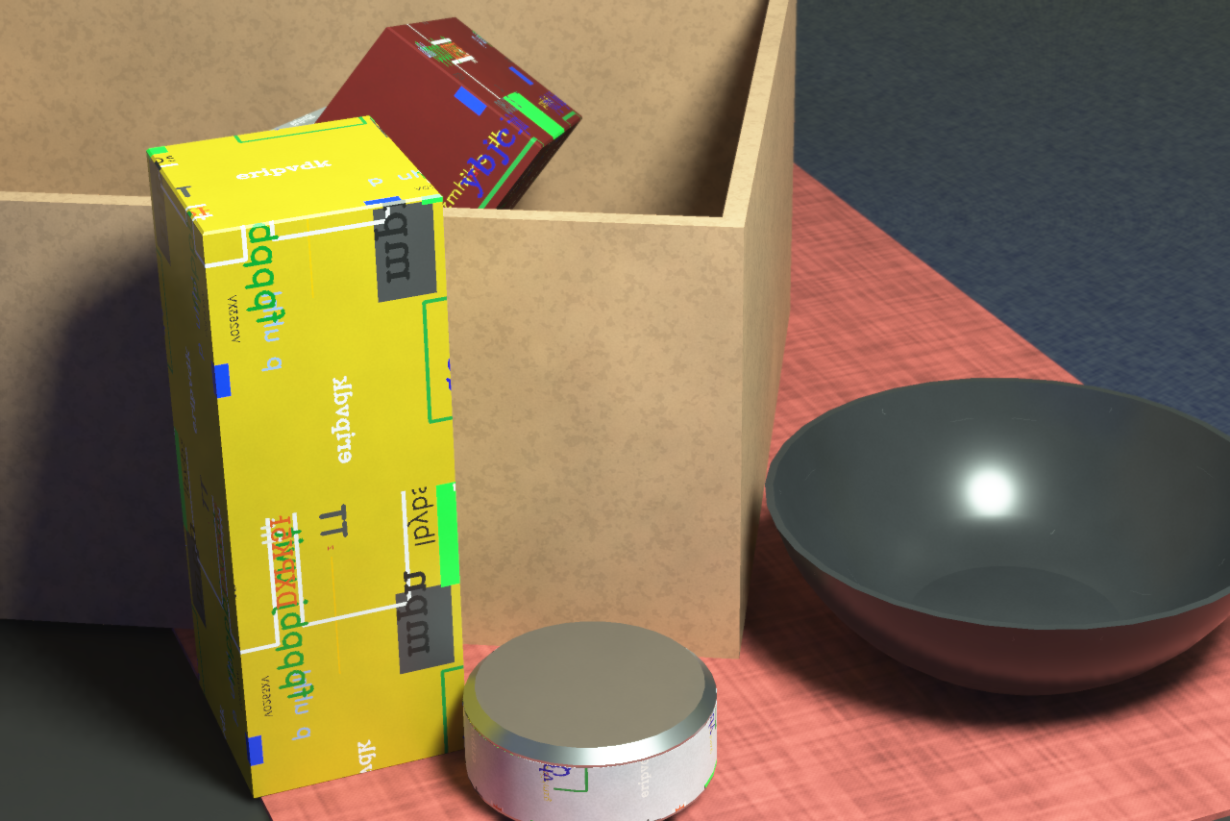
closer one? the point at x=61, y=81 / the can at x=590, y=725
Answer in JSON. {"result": "can at x=590, y=725"}
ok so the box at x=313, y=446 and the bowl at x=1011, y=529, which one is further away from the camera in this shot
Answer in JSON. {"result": "bowl"}
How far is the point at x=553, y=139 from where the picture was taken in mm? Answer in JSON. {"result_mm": 998}
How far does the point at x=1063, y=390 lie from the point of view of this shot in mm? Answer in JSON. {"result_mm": 1019}
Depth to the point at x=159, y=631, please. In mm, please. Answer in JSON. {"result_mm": 981}
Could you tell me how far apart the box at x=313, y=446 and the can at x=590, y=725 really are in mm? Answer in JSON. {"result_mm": 128}
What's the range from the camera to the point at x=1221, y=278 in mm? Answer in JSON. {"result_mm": 2806}
